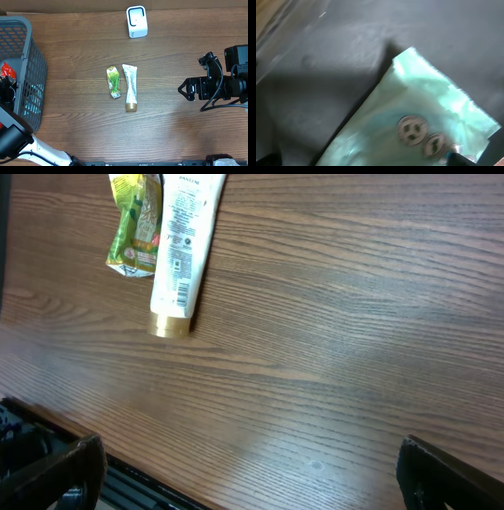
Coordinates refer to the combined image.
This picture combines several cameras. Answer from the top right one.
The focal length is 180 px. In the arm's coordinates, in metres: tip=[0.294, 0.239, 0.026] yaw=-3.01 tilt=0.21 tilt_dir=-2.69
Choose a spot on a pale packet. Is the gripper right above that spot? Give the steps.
Pale packet: pixel (403, 143)
Going straight down, the gripper lands at: (358, 163)
Error right in the picture ≈ 0.022 m
Error up in the picture ≈ 0.013 m
Picture right, in the arm's axes = (cos(yaw), sin(yaw)) = (cos(-3.01), sin(-3.01)) = (-0.991, -0.131)
Picture up, in the arm's axes = (-sin(yaw), cos(yaw)) = (0.131, -0.991)
Move = error right · picture right + error up · picture up = 0.022 · (-0.991, -0.131) + 0.013 · (0.131, -0.991) = (-0.020, -0.016) m
New position = tip + move = (0.294, 0.239) + (-0.020, -0.016) = (0.274, 0.223) m
Distance to move = √((-0.020)² + (-0.016)²) = 0.026 m
Lined up (within 0.02 m)? 0.026 ≥ 0.02, so no
